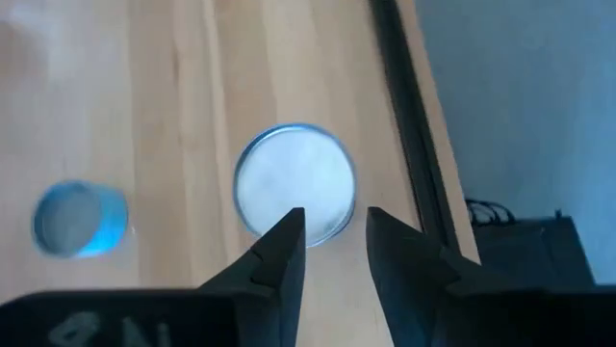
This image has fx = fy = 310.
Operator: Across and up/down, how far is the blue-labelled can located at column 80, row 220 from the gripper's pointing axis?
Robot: left 0.205 m, down 0.076 m
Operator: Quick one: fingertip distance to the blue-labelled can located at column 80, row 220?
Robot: about 0.258 m
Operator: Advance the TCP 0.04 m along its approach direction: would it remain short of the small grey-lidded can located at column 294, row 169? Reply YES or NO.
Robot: YES
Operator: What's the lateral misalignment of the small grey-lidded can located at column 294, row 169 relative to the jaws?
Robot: left 0.018 m
